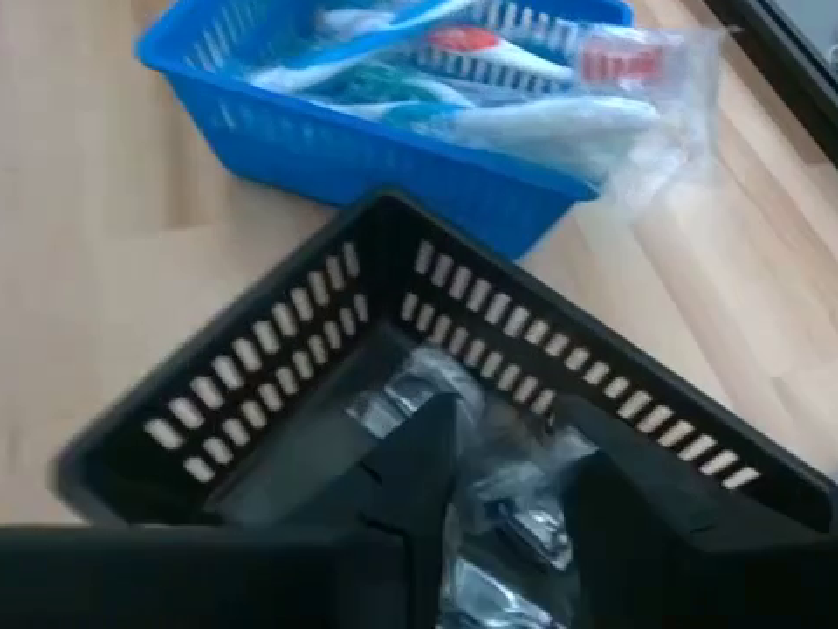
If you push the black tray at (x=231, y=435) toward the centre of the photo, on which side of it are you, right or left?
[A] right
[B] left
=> B
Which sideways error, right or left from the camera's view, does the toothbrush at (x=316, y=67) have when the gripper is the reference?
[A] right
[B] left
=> B
